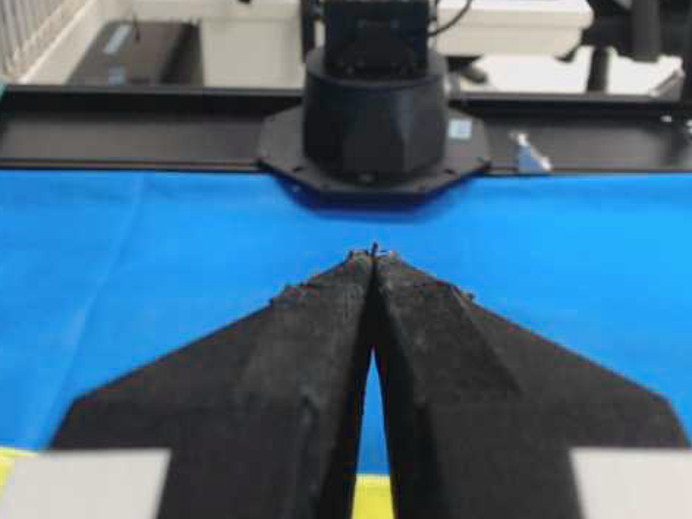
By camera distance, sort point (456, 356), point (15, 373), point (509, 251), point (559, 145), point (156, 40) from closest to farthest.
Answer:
1. point (456, 356)
2. point (15, 373)
3. point (509, 251)
4. point (559, 145)
5. point (156, 40)

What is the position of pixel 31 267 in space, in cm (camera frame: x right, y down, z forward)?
(-23.3, 0.6, 69.1)

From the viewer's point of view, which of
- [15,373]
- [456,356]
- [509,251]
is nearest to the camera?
[456,356]

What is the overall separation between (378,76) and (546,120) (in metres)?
0.230

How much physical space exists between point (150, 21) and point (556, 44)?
0.607 m

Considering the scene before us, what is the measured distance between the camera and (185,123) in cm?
88.4

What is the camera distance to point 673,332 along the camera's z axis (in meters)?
0.616

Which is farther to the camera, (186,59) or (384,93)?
(186,59)

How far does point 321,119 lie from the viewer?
2.487 ft

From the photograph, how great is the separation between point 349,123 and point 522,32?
0.671m

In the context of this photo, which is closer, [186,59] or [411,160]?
[411,160]

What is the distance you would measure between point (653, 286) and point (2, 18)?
82.5 cm

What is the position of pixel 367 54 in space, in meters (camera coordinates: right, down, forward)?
(0.017, -0.161, 0.732)

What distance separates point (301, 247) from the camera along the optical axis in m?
0.710

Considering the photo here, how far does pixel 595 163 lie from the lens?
81.6 cm

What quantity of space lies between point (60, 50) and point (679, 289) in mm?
963

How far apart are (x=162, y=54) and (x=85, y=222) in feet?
2.115

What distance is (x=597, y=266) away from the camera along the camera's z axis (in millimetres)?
680

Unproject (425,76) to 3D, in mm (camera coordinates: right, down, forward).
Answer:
(63, -145, 736)

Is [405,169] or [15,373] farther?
[405,169]

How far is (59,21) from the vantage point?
1.307 metres

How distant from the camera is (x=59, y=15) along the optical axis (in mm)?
1308

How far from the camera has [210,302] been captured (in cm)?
65.3
